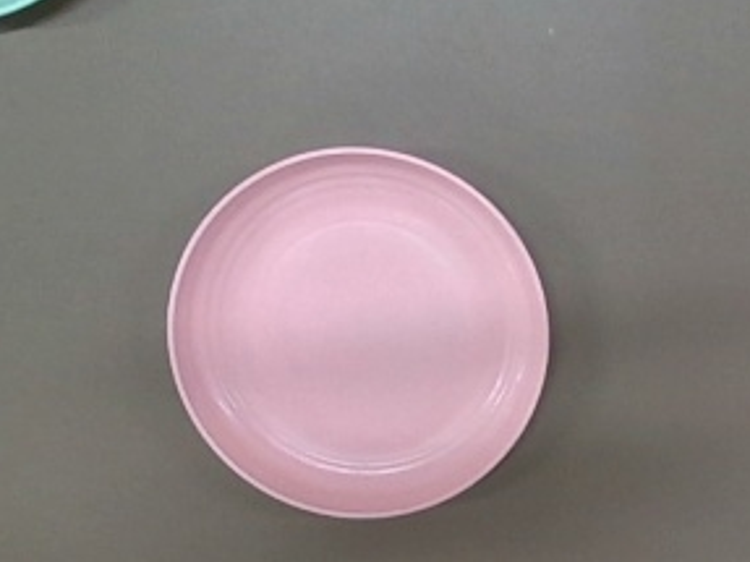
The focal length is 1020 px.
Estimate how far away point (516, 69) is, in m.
0.523
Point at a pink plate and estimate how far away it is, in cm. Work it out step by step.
Location: (356, 307)
Endpoints: (171, 333), (547, 333)
Apparent span = 547 − 171 = 376 px
True span ≈ 19.8 cm
Distance from the camera = focal length × true span ÷ apparent span = 1020 × 19.8 ÷ 376 = 53.7 cm
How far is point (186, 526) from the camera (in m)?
0.576
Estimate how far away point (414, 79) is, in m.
0.523
